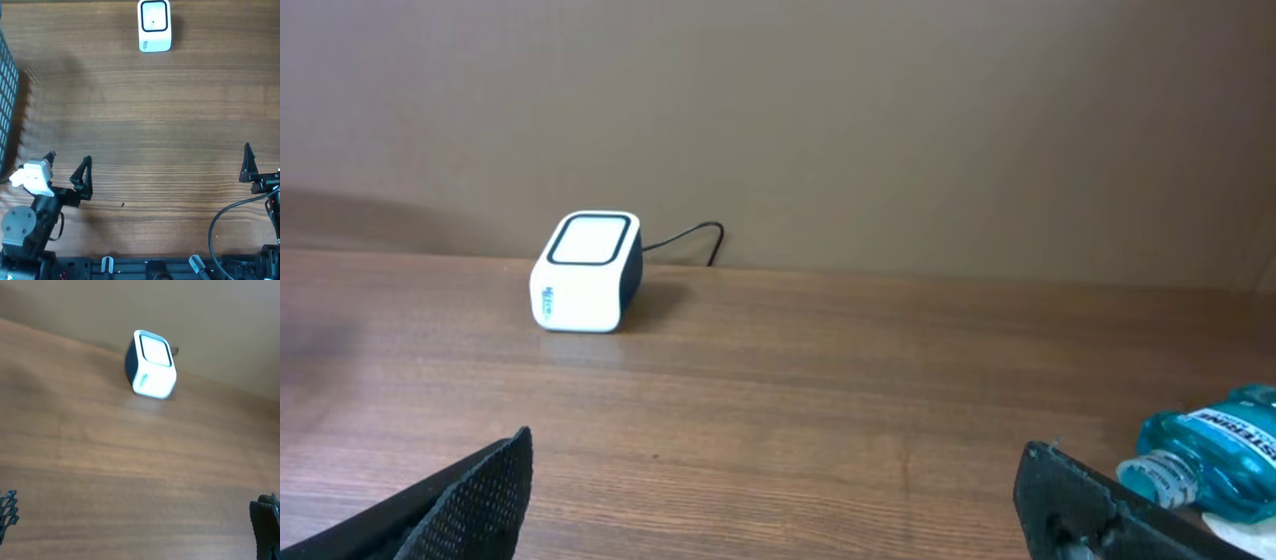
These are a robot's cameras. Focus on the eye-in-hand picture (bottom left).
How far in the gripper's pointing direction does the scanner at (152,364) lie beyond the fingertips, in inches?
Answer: 16.4in
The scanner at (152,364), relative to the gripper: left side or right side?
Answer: right
